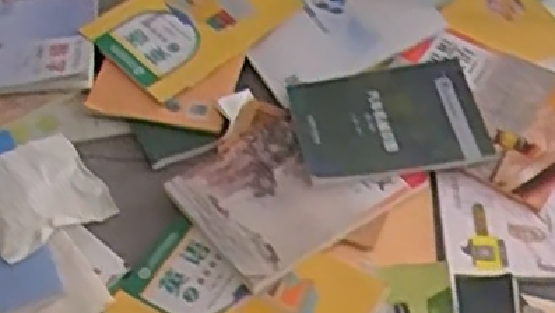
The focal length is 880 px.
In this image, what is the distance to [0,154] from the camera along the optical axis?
3.729ft

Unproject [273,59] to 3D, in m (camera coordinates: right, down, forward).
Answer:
(-0.006, -0.138, 1.248)

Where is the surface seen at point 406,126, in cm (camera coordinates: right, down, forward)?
(17.1, -4.0, 118.0)

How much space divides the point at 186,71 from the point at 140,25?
0.10 m

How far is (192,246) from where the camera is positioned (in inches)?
42.03

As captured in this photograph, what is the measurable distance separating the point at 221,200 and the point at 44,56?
14.31 inches

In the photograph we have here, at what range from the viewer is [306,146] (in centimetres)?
115.5

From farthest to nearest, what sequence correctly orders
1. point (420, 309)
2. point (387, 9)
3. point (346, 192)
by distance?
point (387, 9)
point (346, 192)
point (420, 309)

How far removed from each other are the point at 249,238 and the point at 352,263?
5.04 inches

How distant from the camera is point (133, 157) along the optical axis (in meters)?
1.14

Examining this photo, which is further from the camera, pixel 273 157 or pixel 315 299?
pixel 273 157

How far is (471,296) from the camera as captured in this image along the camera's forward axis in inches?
40.05

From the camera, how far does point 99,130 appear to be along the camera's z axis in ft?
3.92

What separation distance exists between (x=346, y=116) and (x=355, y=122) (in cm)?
1.6

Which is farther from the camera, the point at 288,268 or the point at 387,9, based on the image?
the point at 387,9

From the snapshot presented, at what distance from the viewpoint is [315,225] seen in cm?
109.0

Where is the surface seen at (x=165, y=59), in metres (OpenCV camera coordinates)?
(-0.160, -0.139, 1.254)

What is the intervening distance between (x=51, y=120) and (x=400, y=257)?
51.0 centimetres

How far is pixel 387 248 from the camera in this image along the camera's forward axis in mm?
1072

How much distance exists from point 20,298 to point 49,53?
40.0 centimetres

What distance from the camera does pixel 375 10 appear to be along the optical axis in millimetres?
1280

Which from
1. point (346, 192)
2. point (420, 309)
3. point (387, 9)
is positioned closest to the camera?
point (420, 309)

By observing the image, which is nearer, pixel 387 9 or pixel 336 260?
pixel 336 260
